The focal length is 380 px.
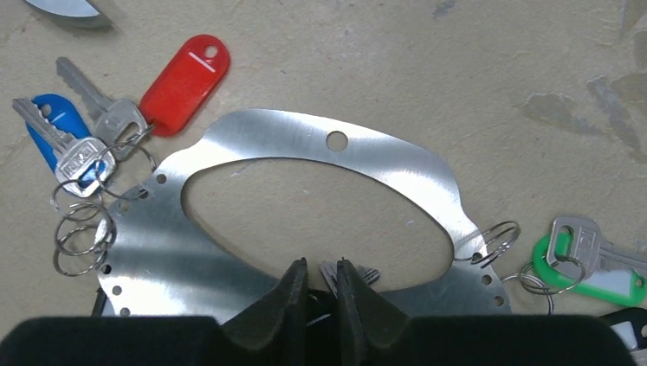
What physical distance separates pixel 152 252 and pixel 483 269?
138mm

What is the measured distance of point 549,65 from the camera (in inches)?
6.20

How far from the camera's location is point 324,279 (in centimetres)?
15.6

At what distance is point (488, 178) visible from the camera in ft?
0.51

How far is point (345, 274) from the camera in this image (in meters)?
0.12

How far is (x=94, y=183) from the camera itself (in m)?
0.16

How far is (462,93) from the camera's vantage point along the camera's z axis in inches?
6.24

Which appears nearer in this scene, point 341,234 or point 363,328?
point 363,328

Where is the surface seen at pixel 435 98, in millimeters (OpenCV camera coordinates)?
(47, -36, 159)

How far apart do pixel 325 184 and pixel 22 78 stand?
0.467 feet

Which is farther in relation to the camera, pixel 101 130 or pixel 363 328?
pixel 101 130

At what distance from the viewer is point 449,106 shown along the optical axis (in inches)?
6.23

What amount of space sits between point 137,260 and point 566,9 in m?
0.21

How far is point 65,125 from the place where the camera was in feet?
0.53

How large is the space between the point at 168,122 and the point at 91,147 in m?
0.04

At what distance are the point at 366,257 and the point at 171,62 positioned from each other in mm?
116

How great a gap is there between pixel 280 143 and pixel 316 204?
1.19 inches

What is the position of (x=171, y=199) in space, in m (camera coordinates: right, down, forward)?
(-0.064, 0.007, 0.159)

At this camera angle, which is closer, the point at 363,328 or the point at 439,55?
the point at 363,328

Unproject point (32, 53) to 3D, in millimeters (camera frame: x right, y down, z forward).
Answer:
(-129, -57, 167)

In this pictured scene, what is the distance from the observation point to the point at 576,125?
156 mm
